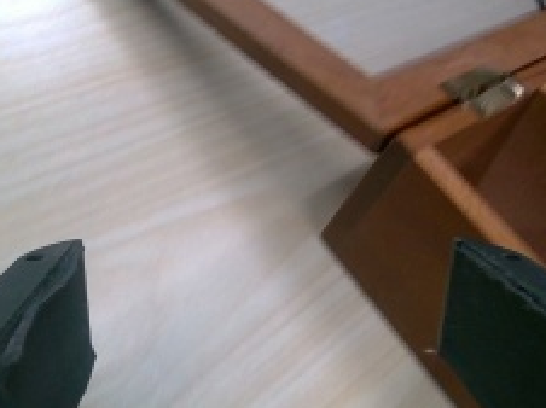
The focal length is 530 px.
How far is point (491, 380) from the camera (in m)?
0.082
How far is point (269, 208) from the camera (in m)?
0.177
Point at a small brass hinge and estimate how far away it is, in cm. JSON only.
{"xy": [486, 88], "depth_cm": 15.5}
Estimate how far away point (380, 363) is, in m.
0.158
